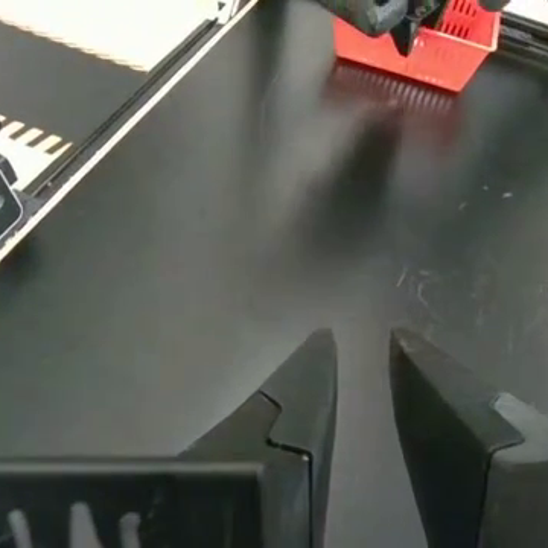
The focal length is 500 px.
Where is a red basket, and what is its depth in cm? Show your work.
Location: (449, 50)
Endpoints: (335, 45), (495, 45)
Span in the image = 495 - 335 = 160 px
Real span ≈ 14.5 cm
Depth = focal length * real span / span in the image = 500 * 14.5 / 160 = 45.3 cm
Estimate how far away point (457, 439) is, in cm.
6.9
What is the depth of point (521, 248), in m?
0.37
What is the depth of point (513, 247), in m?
0.37
